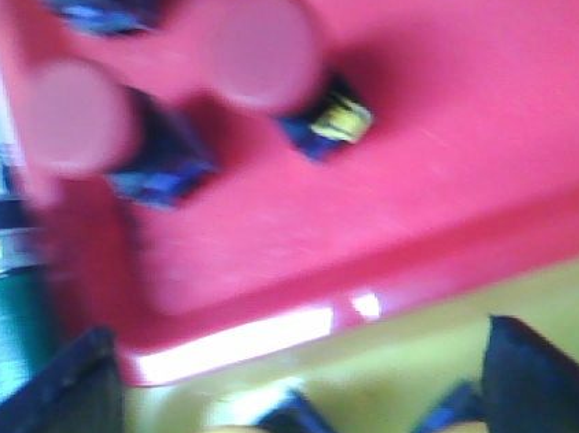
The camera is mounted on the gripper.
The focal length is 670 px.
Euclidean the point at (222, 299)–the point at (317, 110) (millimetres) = 91
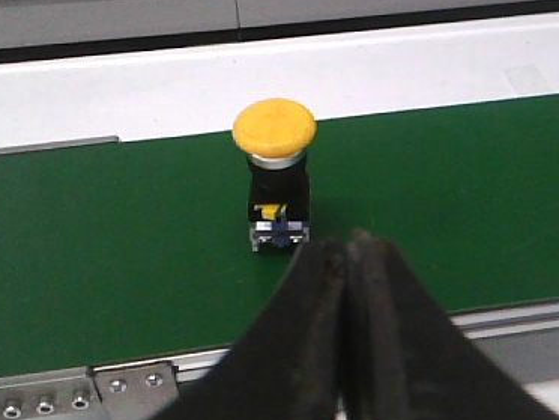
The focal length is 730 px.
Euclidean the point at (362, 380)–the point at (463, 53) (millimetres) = 550
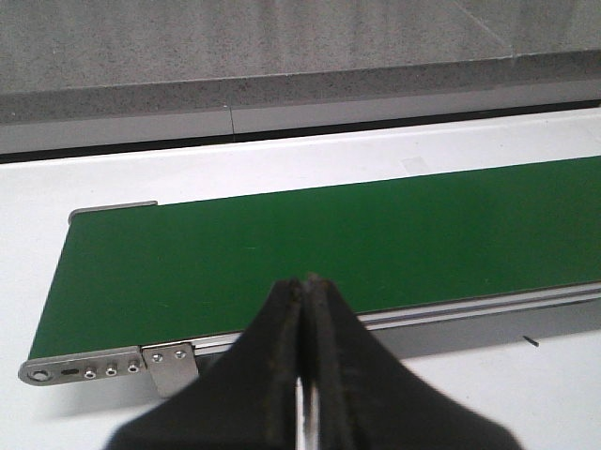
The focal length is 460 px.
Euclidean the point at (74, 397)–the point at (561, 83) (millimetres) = 690
